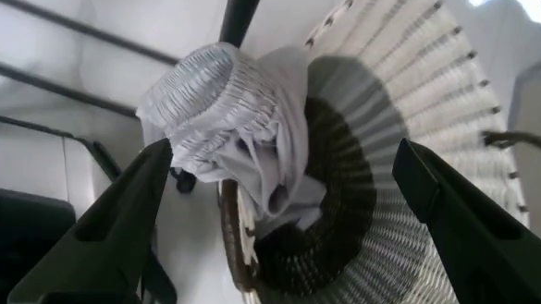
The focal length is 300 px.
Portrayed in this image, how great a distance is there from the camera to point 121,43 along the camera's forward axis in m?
0.667

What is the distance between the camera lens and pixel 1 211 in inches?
15.28

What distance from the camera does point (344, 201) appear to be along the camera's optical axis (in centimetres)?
70.1

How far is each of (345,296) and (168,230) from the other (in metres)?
0.400

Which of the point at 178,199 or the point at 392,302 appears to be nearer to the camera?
the point at 392,302

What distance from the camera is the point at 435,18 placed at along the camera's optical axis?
13.76 inches

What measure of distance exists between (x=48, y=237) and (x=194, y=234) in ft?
1.049

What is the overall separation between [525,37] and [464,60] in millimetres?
892

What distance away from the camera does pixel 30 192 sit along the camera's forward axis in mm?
398

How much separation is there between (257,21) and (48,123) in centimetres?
53.3

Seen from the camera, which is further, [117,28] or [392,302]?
[117,28]

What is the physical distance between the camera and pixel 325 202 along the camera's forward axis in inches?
28.83

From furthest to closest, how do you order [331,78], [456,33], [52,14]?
[52,14], [331,78], [456,33]

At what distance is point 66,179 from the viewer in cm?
40.7

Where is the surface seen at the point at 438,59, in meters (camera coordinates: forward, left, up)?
(0.373, -0.205, 0.113)

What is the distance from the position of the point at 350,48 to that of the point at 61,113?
0.602 metres

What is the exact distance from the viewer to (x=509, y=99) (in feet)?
3.180

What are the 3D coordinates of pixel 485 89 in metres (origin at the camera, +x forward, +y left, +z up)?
(0.340, -0.240, 0.070)

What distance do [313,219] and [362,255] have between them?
0.154 metres

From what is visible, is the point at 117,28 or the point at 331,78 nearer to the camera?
the point at 331,78

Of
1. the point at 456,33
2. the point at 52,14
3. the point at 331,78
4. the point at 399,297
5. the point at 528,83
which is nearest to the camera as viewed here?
the point at 456,33

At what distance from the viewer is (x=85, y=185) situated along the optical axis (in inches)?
16.20

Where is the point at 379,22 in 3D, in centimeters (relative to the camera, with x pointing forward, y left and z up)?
(39.1, -14.0, 16.6)
